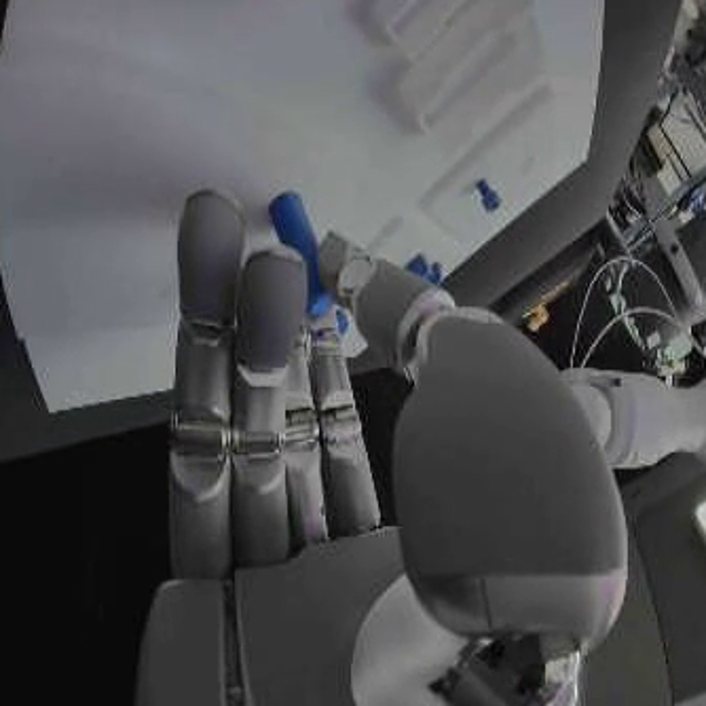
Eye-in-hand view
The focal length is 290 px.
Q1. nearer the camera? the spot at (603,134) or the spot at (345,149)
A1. the spot at (345,149)

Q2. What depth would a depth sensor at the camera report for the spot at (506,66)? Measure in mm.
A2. 110 mm

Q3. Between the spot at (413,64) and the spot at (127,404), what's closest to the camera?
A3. the spot at (413,64)

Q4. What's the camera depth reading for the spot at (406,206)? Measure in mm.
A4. 188 mm

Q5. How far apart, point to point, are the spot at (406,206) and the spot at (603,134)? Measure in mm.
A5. 246 mm

